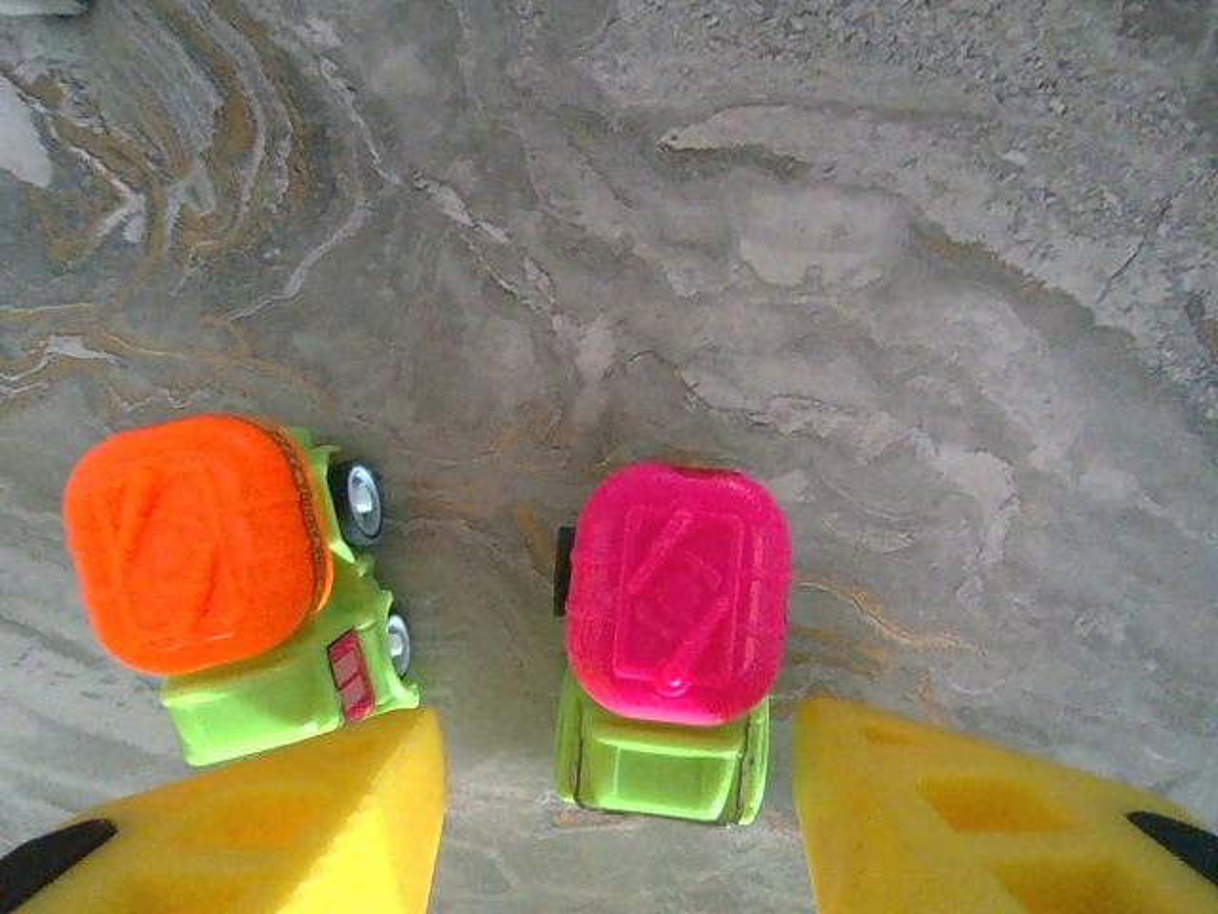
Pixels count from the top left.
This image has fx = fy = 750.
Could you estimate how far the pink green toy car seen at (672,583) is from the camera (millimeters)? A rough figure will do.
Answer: 82 mm
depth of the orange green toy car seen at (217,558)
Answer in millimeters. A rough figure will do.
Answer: 82 mm
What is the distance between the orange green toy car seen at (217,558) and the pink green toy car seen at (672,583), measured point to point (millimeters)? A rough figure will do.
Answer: 51 mm
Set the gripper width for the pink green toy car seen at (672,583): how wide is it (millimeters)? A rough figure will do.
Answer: 24 mm
